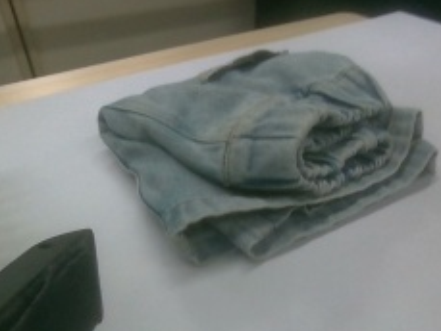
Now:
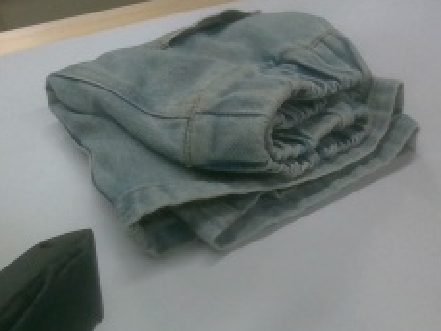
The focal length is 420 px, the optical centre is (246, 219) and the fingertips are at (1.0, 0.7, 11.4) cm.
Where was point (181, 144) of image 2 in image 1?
[220, 165]
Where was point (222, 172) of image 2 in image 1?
[257, 189]
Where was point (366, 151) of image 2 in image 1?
[389, 172]
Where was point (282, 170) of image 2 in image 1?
[311, 187]
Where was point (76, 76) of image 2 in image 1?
[126, 107]
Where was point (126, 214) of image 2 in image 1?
[173, 224]
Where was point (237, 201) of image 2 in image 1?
[271, 215]
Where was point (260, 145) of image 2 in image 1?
[293, 163]
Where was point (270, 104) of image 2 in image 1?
[301, 128]
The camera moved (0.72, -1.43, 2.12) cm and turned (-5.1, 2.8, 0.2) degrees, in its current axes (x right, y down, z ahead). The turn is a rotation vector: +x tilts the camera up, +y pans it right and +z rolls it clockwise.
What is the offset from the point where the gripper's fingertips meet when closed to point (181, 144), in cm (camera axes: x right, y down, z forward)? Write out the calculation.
In image 1: (220, 165)
Lens distortion: small
Corrected for the turn = (220, 165) rotated by (5.1, -2.8, -0.2) degrees = (198, 126)
Parallax in y = 126 - 144 = -18 px
Pixels from centre = 126 - 219 = -93 px
Depth = (focal length × move down - pixels from centre × move ahead) / parallax = (420 × (-1.43) - (-93) × 2.12) / (-18) = (-600.6 - (-197.16)) / (-18) = -403.44 / (-18) = 22.4 cm
Right of the camera = (x - centre x) × depth / focal length = (181 - 246) × 22.4 / 420 = -3.5 cm
Down from the camera = (y - centre y) × depth / focal length = (144 - 219) × 22.4 / 420 = -4.0 cm
Offset = (right, down, depth) - fingertips = (-3.5, -4.0, 22.4) - (1.0, 0.7, 11.4) = (-4.5, -4.7, 11.0) cm
Between the fingers? no
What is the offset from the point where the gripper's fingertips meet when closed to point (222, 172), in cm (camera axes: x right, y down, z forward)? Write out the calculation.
In image 1: (257, 189)
Lens distortion: small
Corrected for the turn = (257, 189) rotated by (5.1, -2.8, -0.2) degrees = (236, 151)
Parallax in y = 151 - 172 = -21 px
Pixels from centre = 151 - 219 = -68 px
Depth = (focal length × move down - pixels from centre × move ahead) / parallax = (420 × (-1.43) - (-68) × 2.12) / (-21) = (-600.6 - (-144.16)) / (-21) = -456.44 / (-21) = 21.7 cm
Right of the camera = (x - centre x) × depth / focal length = (222 - 246) × 21.7 / 420 = -1.2 cm
Down from the camera = (y - centre y) × depth / focal length = (172 - 219) × 21.7 / 420 = -2.4 cm
Offset = (right, down, depth) - fingertips = (-1.2, -2.4, 21.7) - (1.0, 0.7, 11.4) = (-2.2, -3.1, 10.3) cm
Between the fingers? no
